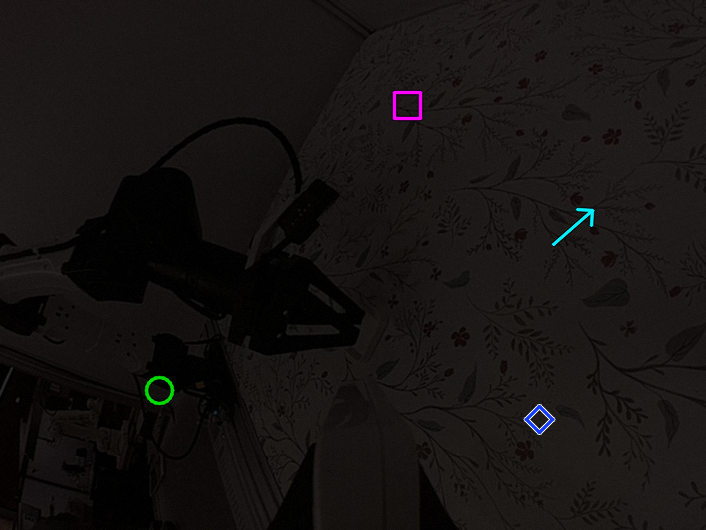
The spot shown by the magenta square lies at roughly 47.9 cm from the camera.
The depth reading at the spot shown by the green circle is 81.2 cm.
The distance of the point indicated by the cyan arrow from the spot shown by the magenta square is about 32.0 cm.
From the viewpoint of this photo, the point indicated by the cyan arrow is 23.1 cm away.
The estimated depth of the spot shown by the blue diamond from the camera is 21.0 cm.
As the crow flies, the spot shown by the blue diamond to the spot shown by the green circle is 87.9 cm.
